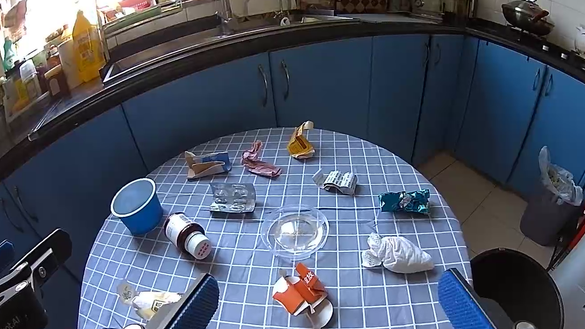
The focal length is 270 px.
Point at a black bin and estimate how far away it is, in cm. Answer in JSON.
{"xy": [509, 277], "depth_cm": 42.5}
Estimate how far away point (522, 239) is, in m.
1.076
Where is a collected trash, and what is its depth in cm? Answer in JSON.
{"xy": [395, 253], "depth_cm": 30.6}
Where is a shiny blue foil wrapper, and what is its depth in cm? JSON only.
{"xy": [403, 201], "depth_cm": 37.2}
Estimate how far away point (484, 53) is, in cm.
107.5
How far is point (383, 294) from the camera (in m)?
0.297
